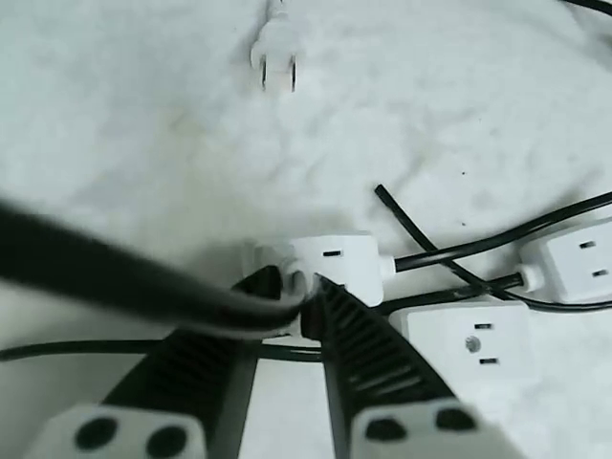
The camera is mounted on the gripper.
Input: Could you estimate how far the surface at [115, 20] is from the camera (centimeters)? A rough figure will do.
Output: 18
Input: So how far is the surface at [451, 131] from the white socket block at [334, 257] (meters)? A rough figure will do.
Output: 0.09
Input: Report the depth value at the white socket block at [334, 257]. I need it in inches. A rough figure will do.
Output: 6
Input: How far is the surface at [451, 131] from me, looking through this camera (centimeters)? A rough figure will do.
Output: 20
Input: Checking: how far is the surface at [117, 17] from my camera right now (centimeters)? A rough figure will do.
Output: 18
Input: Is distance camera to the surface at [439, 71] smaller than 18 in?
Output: Yes.
